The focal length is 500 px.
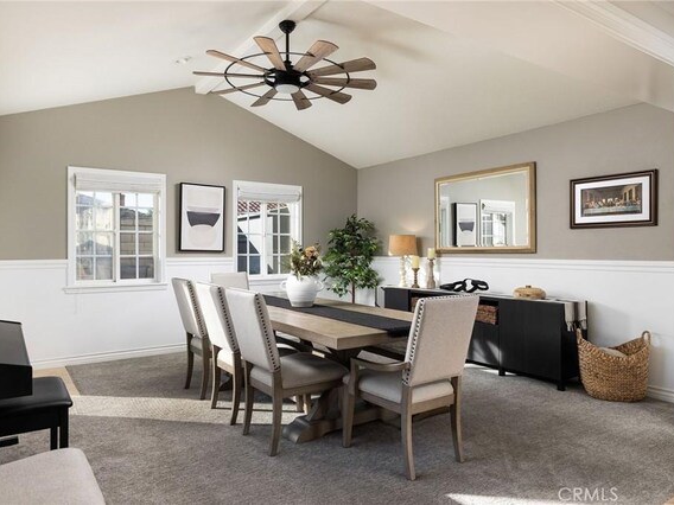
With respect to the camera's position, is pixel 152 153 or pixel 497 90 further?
pixel 152 153

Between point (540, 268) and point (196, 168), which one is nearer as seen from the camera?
point (540, 268)

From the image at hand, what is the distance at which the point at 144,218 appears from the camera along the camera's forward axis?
553 centimetres

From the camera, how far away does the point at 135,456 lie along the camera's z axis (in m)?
2.81

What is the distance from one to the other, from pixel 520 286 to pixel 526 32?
11.1ft

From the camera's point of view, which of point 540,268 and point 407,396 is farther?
point 540,268

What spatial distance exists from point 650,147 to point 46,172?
18.0ft

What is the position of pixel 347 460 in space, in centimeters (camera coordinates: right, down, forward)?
(5, 116, 277)

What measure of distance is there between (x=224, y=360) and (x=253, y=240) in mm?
3056

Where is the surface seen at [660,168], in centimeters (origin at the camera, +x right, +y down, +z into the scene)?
(257, -66, 404)

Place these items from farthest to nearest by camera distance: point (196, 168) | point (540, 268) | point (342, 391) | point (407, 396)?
point (196, 168) > point (540, 268) > point (342, 391) > point (407, 396)

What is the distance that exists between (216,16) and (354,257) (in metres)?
3.69

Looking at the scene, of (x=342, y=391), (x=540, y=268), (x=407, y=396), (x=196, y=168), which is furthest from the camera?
(x=196, y=168)

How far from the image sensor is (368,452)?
9.44ft

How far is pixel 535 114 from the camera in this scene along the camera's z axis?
470 centimetres

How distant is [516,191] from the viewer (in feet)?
16.7

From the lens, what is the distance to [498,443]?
305 cm

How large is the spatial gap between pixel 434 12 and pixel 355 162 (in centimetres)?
504

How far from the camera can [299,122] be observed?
6171 millimetres

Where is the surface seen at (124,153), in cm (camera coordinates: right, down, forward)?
(-230, -107, 529)

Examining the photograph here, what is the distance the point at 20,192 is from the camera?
4.73 meters

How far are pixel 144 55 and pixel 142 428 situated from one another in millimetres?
2973

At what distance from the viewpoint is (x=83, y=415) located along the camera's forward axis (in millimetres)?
3476
